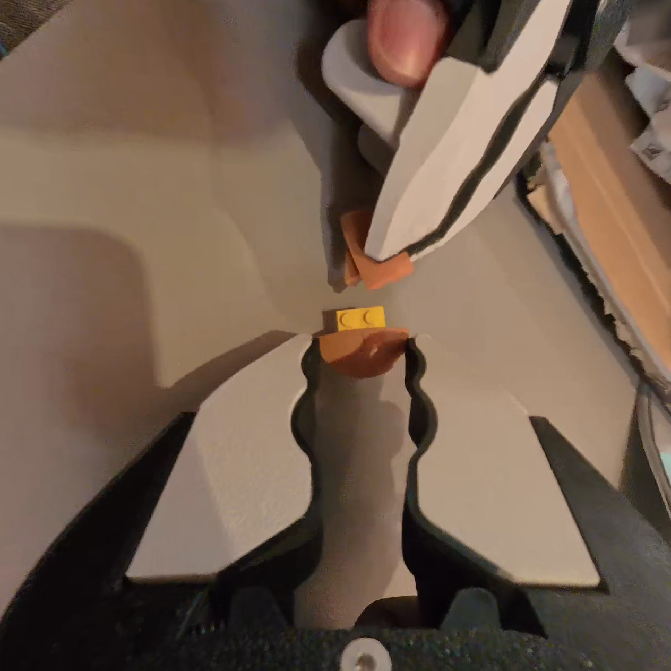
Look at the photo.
[INFO] the spot at pixel [526, 271] camera distance (centimetres): 22
[INFO] camera range to the spot at pixel [600, 601] (centimetres): 5
[INFO] distance from camera to the spot at pixel [508, 248] (centimetres): 22
